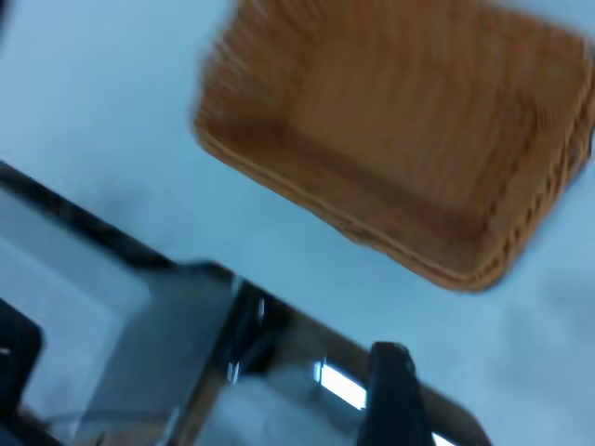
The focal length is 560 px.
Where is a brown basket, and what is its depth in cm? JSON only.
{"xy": [408, 130], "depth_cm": 57.4}
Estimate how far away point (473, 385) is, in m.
0.543
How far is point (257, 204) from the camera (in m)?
0.648
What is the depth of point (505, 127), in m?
0.536
